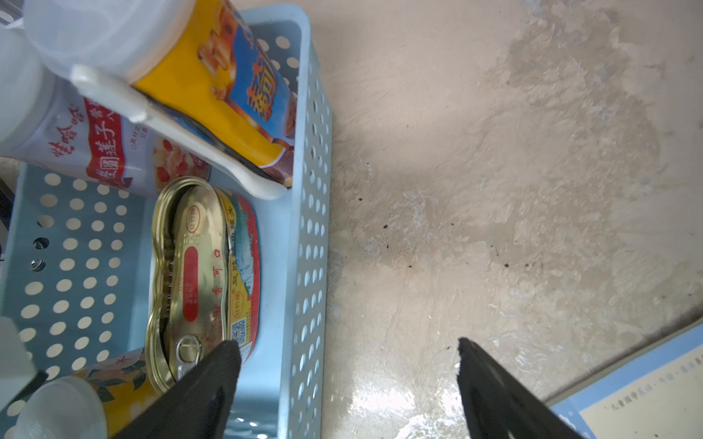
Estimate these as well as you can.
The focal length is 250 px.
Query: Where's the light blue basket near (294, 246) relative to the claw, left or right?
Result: left
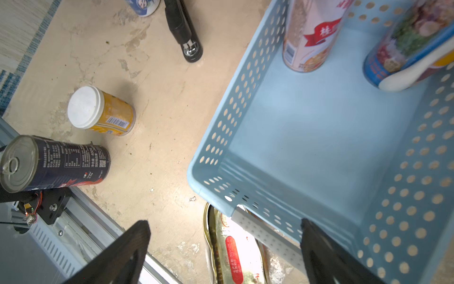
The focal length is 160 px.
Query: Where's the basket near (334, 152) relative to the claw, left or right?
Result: right
